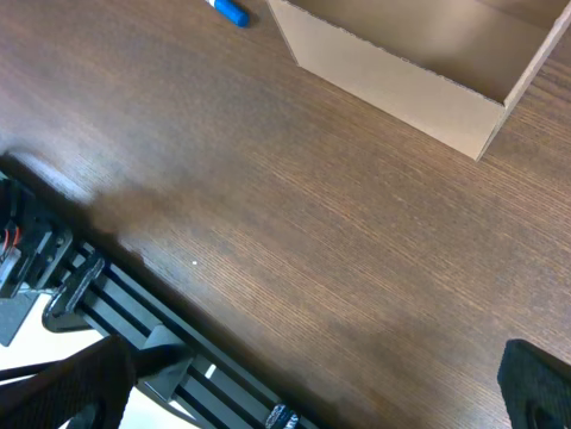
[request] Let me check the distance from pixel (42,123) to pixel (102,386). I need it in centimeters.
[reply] 47.3 centimeters
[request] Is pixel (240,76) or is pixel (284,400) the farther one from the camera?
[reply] pixel (240,76)
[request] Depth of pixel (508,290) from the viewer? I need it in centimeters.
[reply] 28.6 centimeters
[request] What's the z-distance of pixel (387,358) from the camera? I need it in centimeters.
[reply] 30.6 centimeters
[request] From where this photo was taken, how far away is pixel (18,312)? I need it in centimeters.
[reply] 43.0 centimeters
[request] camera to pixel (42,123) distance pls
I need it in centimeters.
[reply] 46.8 centimeters
